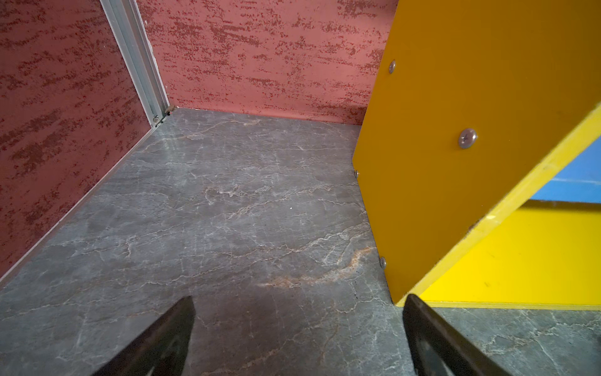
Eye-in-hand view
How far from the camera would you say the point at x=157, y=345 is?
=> about 7 cm
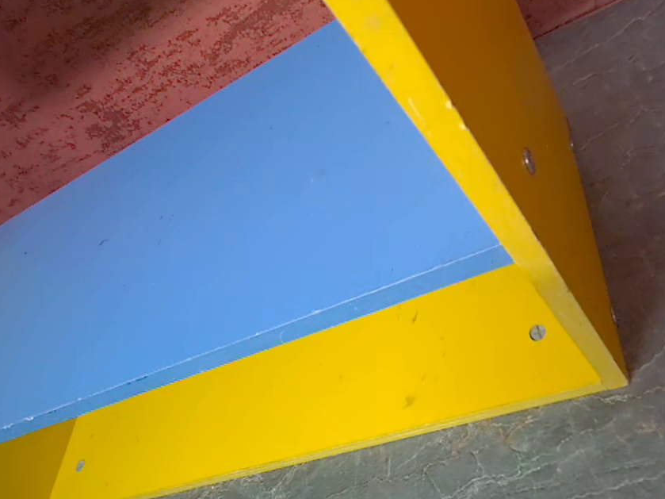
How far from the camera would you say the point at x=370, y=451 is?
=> about 34 cm
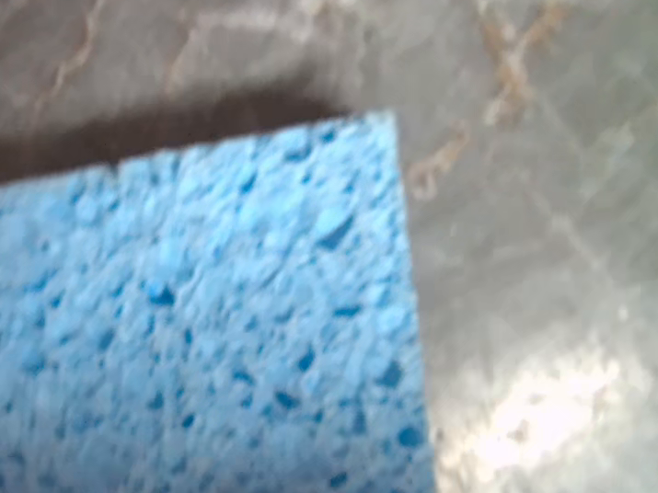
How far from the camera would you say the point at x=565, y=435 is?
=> about 10 cm
